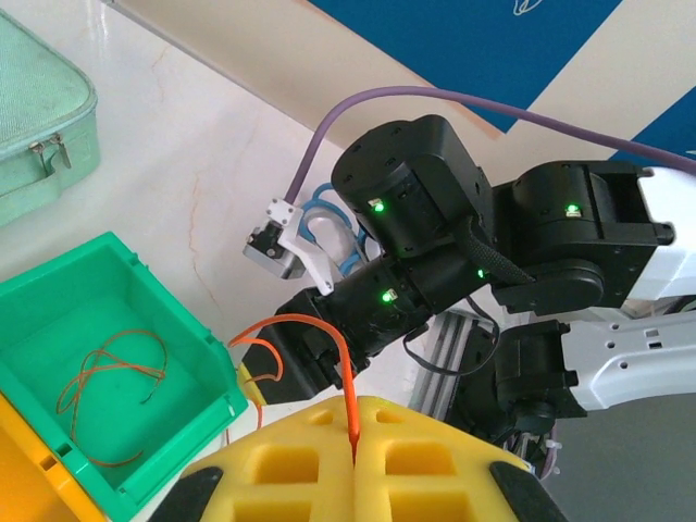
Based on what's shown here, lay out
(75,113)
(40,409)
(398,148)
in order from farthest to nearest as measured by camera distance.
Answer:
(75,113) → (40,409) → (398,148)

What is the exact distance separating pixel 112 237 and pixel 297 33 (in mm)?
418

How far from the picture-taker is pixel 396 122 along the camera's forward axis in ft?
0.81

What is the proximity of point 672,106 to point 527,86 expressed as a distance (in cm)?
16.0

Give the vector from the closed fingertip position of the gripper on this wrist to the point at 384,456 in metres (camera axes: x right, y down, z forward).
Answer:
(0.004, -0.004, -0.026)

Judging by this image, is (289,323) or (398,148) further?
(289,323)

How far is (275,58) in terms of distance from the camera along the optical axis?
64.2 centimetres

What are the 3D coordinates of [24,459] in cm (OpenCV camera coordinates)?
(-23.6, 14.5, 30.9)

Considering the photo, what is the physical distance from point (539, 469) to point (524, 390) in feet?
0.56

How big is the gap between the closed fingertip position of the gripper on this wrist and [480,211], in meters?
0.17

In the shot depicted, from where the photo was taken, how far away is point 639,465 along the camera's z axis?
51.4cm

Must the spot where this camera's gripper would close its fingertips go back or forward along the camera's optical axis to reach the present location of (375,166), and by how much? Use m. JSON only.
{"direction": "forward", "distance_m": 0.137}

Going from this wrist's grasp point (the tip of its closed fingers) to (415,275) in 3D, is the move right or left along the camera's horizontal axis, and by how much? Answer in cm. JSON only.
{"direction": "right", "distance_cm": 4.1}

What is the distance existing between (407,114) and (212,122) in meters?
0.27

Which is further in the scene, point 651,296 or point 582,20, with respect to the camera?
point 582,20

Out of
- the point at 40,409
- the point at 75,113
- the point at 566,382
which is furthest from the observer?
the point at 75,113

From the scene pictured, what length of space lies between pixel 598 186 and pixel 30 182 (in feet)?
1.44

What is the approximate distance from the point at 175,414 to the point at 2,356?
140 mm

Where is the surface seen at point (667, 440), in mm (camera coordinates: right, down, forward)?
(395, 224, 525)

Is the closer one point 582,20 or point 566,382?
point 566,382

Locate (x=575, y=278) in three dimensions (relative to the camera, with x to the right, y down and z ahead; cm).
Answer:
(11.6, 0.9, 21.6)

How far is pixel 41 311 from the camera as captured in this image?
33.7cm

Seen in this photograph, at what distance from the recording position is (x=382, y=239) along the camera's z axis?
250 mm

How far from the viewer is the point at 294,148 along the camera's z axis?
592 mm

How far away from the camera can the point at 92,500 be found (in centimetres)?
27.1

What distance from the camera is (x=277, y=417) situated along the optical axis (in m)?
0.40

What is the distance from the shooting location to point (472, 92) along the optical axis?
563mm
